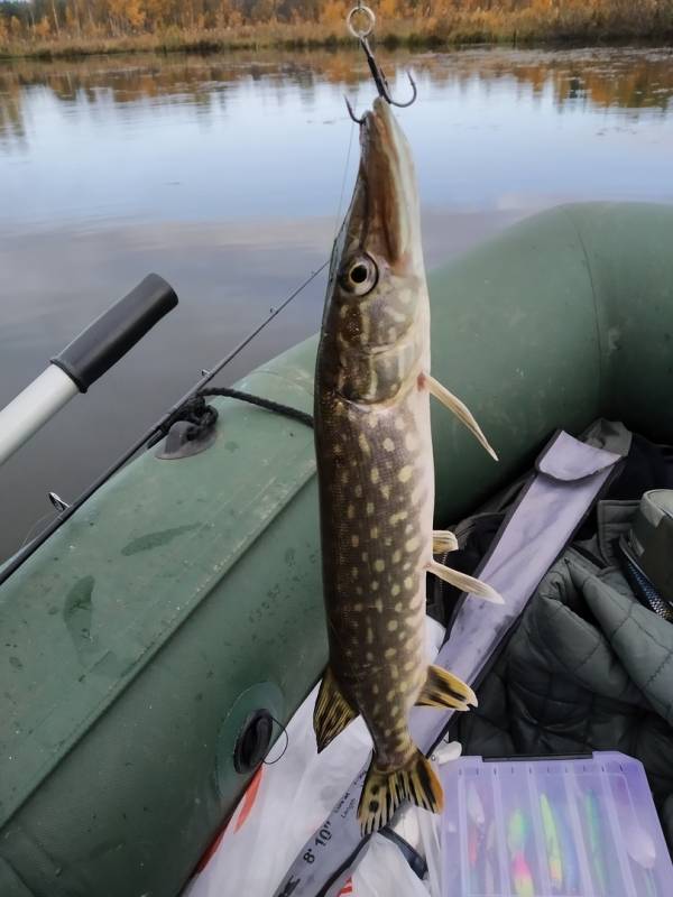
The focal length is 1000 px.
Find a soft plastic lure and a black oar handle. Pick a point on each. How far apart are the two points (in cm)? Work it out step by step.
Soft plastic lure: at (551, 843), depth ≈ 84.6 cm
Black oar handle: at (116, 331), depth ≈ 81.0 cm
Difference in the image plane ≈ 55.9 cm
Depth difference = 84.6 - 81.0 = 3.6 cm
Straight-line distance = √(difference in the image plane² + depth difference²) = √(55.9² + 3.6²) = 56.0 cm
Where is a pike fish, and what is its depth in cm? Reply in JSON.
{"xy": [381, 480], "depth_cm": 64.7}
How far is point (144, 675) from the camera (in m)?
0.746
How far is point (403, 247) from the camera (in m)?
0.607
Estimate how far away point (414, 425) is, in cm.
64.5
